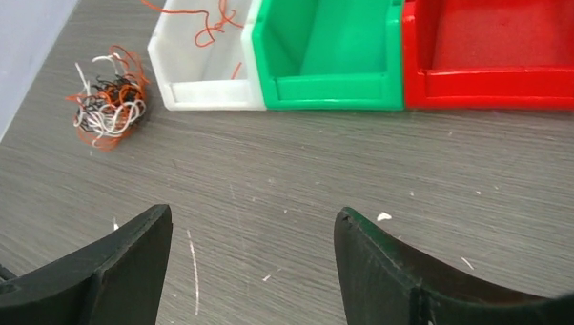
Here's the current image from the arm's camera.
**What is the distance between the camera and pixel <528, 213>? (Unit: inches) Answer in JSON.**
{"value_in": 11.1}

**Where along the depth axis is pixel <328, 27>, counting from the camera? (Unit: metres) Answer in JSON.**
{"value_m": 0.413}

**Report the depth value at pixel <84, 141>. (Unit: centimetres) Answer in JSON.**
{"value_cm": 51.2}

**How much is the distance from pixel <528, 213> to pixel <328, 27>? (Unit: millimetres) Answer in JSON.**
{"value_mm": 244}

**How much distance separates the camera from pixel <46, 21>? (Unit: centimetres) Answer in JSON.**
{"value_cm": 71.3}

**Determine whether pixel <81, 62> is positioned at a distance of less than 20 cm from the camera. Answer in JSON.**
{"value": false}

